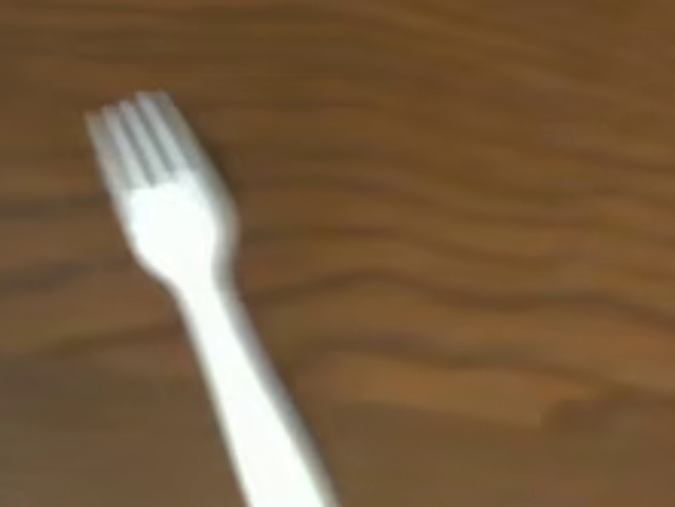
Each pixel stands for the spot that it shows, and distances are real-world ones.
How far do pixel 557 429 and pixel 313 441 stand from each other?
94mm

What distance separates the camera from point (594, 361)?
37.1 centimetres

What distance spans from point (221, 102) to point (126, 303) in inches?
2.58

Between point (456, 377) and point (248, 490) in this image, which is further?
point (456, 377)

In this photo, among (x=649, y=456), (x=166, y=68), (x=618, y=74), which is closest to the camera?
(x=166, y=68)

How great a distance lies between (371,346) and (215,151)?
0.281ft

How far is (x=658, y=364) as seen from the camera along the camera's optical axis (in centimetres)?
38.4

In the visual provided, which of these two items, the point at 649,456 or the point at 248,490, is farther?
the point at 649,456

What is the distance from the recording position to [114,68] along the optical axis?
0.888 feet

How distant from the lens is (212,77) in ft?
0.932

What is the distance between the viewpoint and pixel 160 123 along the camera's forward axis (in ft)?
0.919

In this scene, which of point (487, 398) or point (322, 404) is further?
point (487, 398)

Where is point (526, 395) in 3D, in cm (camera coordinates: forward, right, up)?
(36.3, 6.4, -4.9)

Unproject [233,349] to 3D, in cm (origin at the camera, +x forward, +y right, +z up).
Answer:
(30.8, -3.3, -3.0)

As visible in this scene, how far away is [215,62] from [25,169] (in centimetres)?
6.2

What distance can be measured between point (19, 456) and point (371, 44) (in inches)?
6.40

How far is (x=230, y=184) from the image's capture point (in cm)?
29.5

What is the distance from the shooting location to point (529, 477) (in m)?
0.374

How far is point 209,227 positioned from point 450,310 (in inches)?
3.60

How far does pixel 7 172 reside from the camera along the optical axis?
0.265 meters

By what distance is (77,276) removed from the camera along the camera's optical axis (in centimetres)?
28.2

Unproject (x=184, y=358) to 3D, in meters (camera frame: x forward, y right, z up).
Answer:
(0.303, -0.047, -0.033)

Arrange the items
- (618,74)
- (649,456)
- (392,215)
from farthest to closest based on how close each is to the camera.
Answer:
(649,456) → (618,74) → (392,215)
